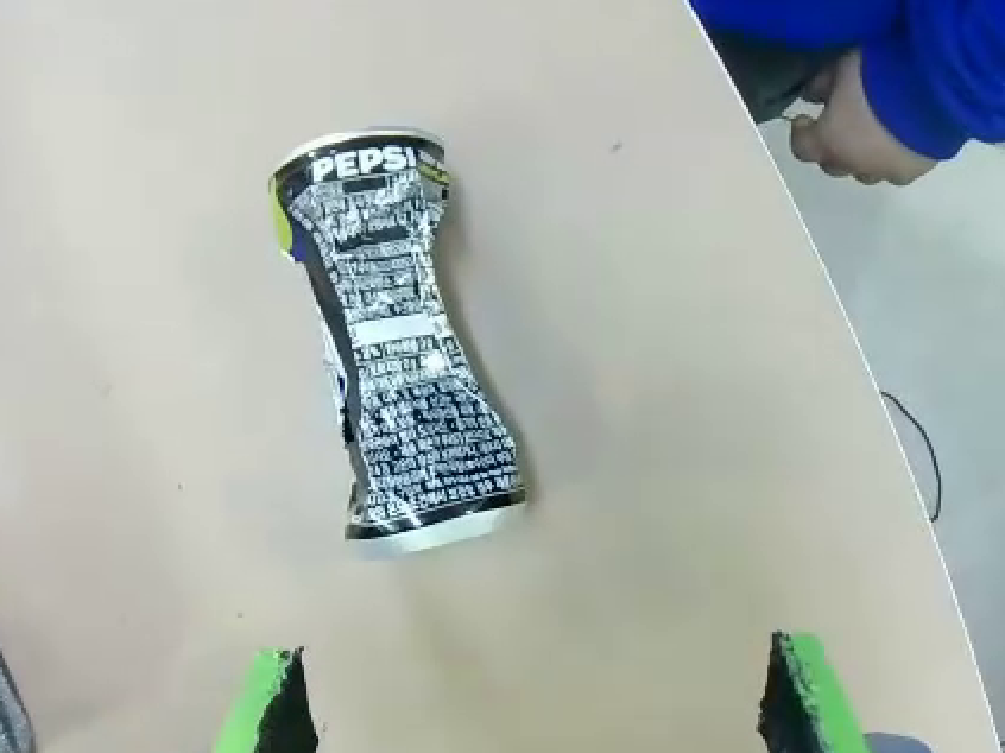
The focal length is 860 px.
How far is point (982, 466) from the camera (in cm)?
115.2
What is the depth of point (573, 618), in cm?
25.9
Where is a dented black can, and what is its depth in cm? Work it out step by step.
Pixel: (397, 371)
Endpoints: (353, 135), (445, 545)
Size in pixels = √((445 - 353)² + (545 - 135)²) = 420 px
Real size ≈ 10.7 cm
Depth = focal length · real size / size in pixels = 860 · 10.7 / 420 = 21.9 cm
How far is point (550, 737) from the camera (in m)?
0.258
